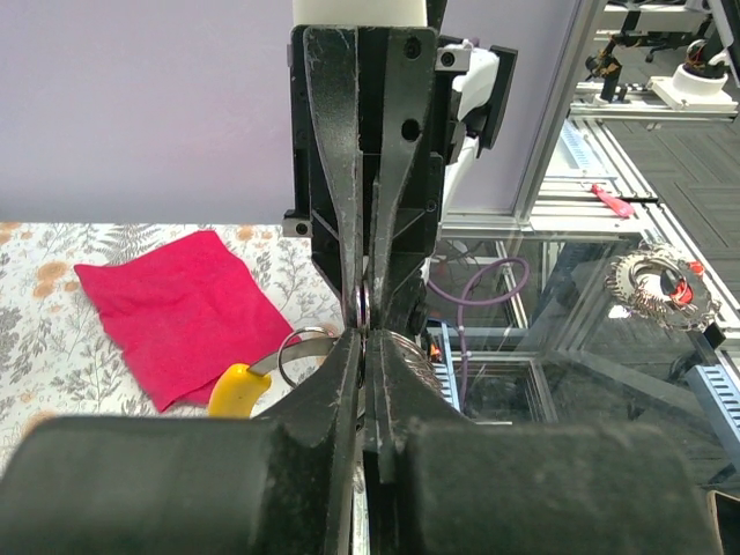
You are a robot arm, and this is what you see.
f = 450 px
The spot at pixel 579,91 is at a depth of 116.9 cm.
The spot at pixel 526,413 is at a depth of 55.7 cm.
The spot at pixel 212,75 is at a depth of 65.6 cm.
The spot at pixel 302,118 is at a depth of 19.6 cm.
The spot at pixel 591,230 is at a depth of 81.1 cm.
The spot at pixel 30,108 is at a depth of 68.4 cm.
